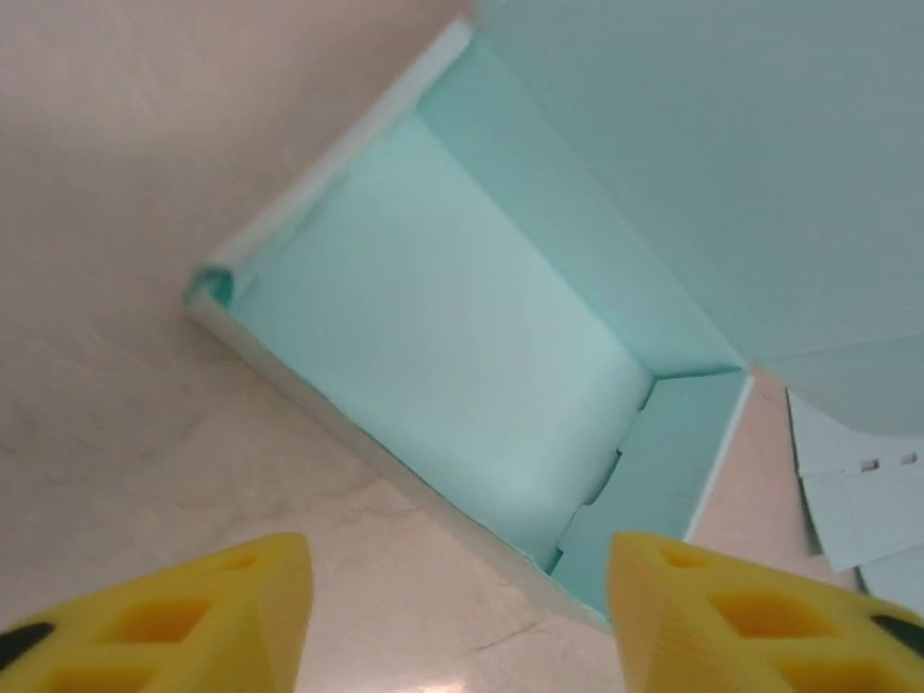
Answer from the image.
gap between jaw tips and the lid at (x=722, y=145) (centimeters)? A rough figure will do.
12cm
